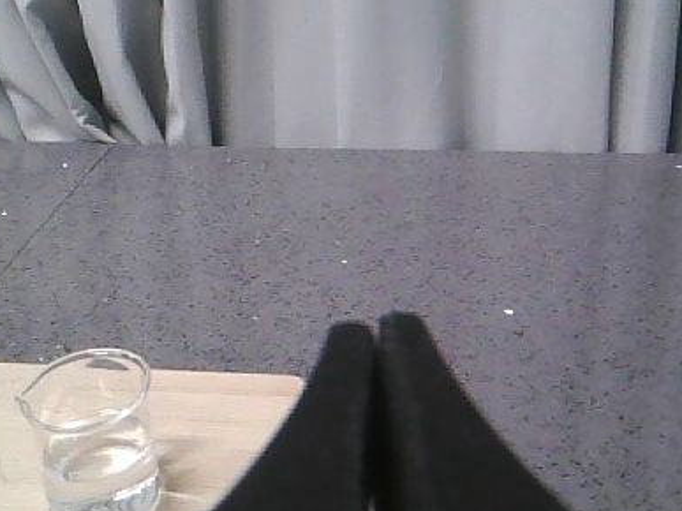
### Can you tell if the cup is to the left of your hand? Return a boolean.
True

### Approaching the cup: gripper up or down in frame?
Down

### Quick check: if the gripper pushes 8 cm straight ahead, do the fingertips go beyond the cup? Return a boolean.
False

